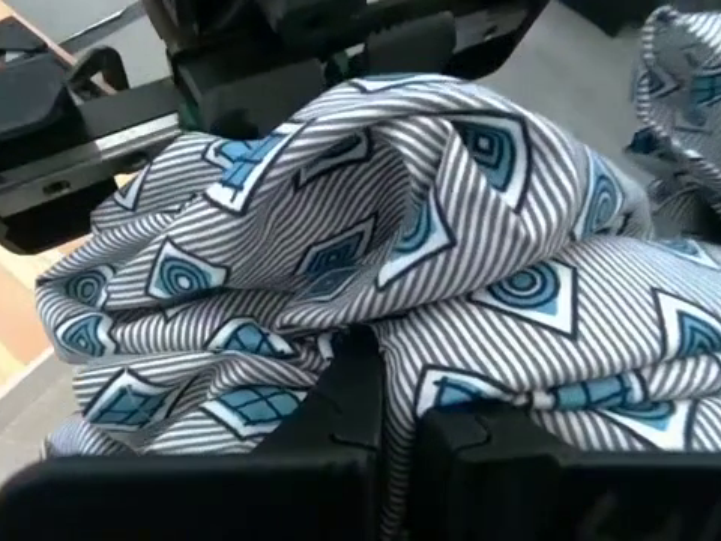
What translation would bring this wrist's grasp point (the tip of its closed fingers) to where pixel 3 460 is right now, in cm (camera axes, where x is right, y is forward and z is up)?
(-18.0, 12.0, -7.5)

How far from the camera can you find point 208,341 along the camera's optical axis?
0.309 feet

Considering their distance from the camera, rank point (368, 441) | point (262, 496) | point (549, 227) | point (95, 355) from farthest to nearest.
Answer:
1. point (95, 355)
2. point (549, 227)
3. point (368, 441)
4. point (262, 496)

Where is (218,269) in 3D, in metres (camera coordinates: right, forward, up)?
(-0.026, 0.089, 0.000)

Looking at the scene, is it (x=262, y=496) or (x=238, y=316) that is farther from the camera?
(x=238, y=316)

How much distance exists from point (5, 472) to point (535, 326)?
0.265 metres

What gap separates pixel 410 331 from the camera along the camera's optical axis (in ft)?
0.275

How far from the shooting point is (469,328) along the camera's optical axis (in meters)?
0.081

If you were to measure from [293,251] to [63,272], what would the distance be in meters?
0.059

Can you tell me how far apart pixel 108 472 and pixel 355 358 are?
56 mm

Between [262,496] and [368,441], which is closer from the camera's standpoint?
[262,496]

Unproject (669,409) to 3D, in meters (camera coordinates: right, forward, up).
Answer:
(0.051, 0.082, -0.023)

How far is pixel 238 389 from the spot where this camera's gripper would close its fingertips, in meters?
0.035

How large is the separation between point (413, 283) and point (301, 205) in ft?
0.079

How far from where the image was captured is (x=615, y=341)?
3.16 inches

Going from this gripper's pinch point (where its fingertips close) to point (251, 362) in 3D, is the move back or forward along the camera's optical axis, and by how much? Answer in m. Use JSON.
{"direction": "back", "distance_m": 0.019}

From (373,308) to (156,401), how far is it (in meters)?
0.049

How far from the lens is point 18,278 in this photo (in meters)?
0.461

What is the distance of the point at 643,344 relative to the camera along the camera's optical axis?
81 mm

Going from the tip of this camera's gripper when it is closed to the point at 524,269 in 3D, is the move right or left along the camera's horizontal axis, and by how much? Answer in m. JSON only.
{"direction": "right", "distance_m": 0.022}

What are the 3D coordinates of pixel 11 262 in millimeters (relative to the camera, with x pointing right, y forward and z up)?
(-347, 467, 8)

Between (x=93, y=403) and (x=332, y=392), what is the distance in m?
0.054

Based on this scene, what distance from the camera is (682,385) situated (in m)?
0.083

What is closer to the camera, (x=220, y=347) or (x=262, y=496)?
(x=262, y=496)

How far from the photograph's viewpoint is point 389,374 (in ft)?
0.275

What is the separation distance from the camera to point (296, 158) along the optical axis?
0.080 m

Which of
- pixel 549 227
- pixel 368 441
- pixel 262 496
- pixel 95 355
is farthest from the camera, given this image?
pixel 95 355
